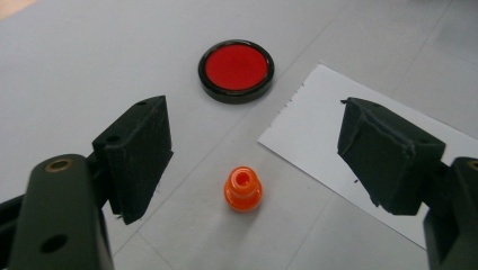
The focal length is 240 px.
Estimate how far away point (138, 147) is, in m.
0.08
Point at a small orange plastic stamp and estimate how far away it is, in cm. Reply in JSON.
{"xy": [242, 187], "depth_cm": 14.2}
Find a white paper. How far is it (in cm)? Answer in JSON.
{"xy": [301, 136], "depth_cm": 19.6}
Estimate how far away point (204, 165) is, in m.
0.18
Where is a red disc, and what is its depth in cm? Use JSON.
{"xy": [236, 64], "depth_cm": 22.0}
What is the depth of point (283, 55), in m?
0.24
